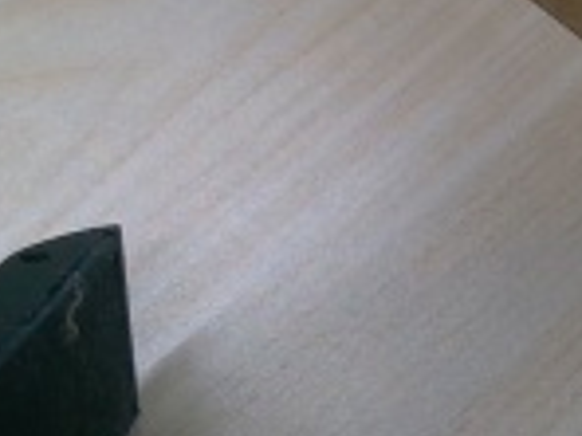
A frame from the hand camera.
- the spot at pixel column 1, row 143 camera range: 125 mm.
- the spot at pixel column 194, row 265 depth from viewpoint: 112 mm.
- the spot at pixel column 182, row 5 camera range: 135 mm.
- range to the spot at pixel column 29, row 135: 125 mm.
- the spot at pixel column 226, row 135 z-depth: 122 mm.
